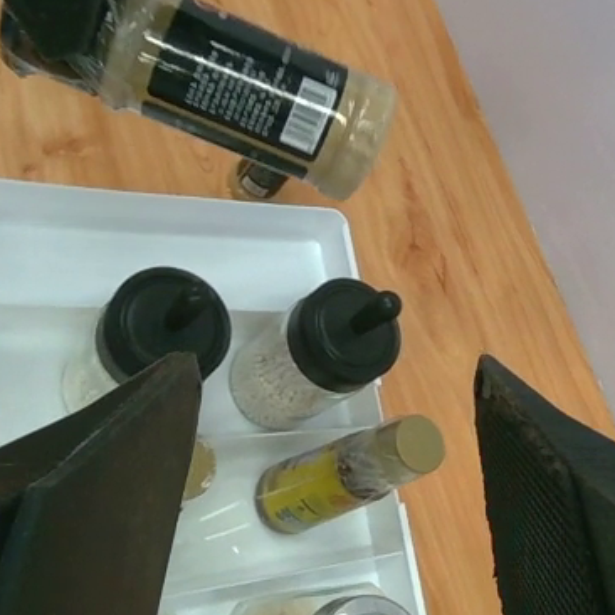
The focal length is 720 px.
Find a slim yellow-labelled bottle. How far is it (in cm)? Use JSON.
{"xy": [336, 478], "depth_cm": 37.6}
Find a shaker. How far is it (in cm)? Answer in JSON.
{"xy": [321, 352], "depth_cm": 39.2}
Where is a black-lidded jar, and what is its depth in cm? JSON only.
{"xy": [163, 315], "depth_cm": 35.0}
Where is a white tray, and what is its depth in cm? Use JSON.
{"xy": [36, 246], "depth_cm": 44.8}
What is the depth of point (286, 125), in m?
0.201
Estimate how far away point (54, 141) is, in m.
0.486
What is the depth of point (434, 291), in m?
0.606
